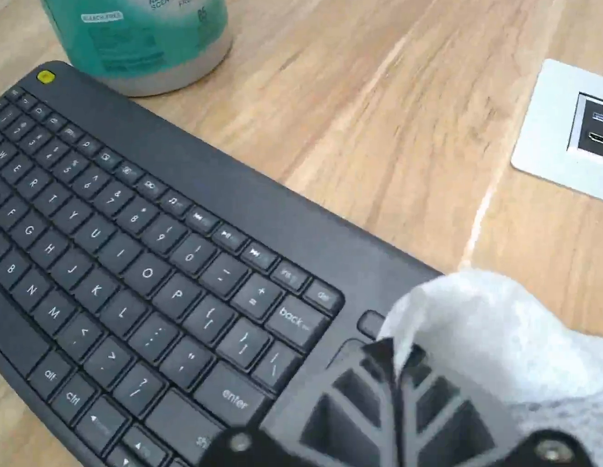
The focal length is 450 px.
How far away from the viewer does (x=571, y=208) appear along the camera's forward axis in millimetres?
218

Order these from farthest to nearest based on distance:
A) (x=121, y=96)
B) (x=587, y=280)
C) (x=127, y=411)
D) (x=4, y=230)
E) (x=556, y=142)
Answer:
(x=121, y=96) > (x=556, y=142) > (x=4, y=230) > (x=587, y=280) > (x=127, y=411)

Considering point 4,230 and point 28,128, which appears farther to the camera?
point 28,128

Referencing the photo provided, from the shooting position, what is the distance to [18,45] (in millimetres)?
347

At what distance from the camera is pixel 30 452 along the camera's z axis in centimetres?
17.7

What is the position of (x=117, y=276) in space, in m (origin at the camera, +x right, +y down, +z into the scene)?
(-0.079, 0.018, 0.200)

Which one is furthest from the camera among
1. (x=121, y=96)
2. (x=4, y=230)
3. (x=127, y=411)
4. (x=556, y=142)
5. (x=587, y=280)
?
(x=121, y=96)

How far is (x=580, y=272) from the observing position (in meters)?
0.197

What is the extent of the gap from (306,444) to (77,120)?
23.7cm

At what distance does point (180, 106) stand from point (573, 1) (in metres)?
0.339

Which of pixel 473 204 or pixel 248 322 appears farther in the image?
pixel 473 204

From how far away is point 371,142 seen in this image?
0.840ft

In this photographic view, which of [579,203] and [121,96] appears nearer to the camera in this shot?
[579,203]

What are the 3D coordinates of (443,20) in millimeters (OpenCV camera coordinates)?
(105, -166, 324)

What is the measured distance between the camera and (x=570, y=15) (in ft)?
1.065

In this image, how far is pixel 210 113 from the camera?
0.916 ft

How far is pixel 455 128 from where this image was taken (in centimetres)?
25.7

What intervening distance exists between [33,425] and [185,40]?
0.215m

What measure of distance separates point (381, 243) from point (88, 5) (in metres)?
0.196

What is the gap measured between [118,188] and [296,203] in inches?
3.39

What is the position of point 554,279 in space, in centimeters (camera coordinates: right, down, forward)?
(12.0, 2.2, 19.6)

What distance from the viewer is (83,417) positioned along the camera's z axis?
169mm

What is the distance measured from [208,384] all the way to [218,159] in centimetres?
11.0
